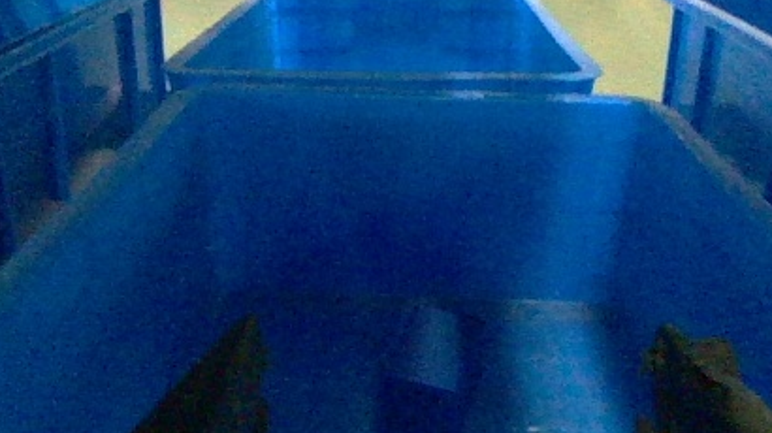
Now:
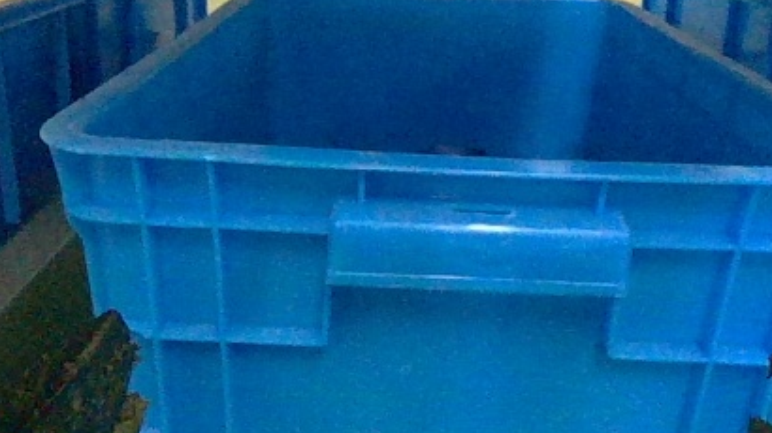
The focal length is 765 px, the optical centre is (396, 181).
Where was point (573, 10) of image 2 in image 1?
[596, 118]
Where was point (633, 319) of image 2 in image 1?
out of view
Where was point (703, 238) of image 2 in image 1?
out of view
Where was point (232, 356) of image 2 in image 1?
out of view
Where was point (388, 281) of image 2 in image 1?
out of view
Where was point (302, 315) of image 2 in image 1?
out of view
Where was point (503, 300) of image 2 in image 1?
out of view
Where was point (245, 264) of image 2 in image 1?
out of view
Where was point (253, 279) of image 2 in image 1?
out of view
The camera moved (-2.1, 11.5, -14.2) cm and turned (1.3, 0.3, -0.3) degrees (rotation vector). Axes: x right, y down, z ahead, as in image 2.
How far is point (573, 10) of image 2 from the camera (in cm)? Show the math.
In image 1: (596, 118)
Lens distortion: small
Corrected for the turn = (596, 118) rotated by (-1.3, -0.3, 0.3) degrees = (592, 137)
Disparity in y = 137 - 10 = 127 px
Pixels from centre = 137 - 181 = -44 px
Depth = (focal length × move down - pixels from centre × move ahead) / disparity = (765 × 11.5 - (-44) × (-14.2)) / 127 = (8797.5 - 624.8) / 127 = 8172.7 / 127 = 64.4 cm
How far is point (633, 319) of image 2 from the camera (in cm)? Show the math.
In image 1: out of view, so can't triangulate
Depth ≈ 28.4 cm
